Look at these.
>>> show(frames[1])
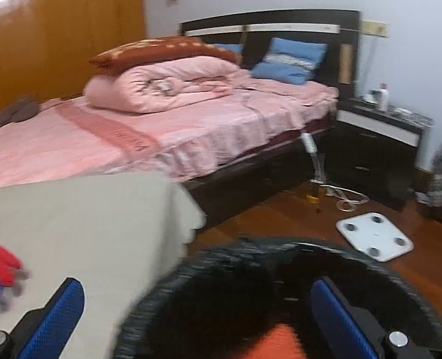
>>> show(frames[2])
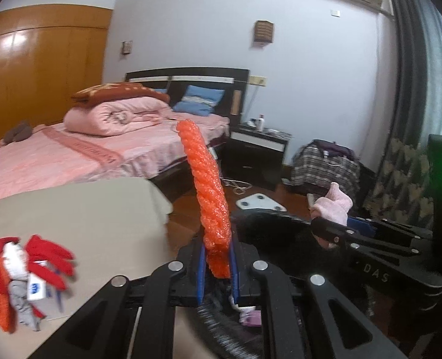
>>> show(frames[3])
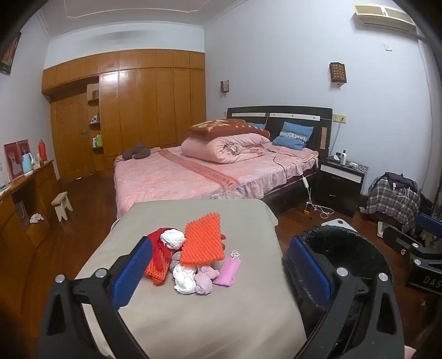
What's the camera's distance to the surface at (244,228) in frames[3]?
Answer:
53.2 cm, roughly.
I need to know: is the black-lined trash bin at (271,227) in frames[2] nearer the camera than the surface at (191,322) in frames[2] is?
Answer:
no
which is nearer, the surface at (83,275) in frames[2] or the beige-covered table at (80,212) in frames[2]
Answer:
Looks like the surface at (83,275) in frames[2].
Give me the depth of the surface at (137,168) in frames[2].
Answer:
The surface at (137,168) in frames[2] sits about 90.9 cm away.
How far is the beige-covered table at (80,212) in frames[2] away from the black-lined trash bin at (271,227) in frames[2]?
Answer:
That's roughly 43.2 cm.
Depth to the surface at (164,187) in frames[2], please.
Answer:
Maybe 113.2 cm.
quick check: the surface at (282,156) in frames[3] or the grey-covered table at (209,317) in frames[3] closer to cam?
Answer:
The grey-covered table at (209,317) in frames[3], it seems.
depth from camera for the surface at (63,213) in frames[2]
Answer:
That's 30.6 cm.
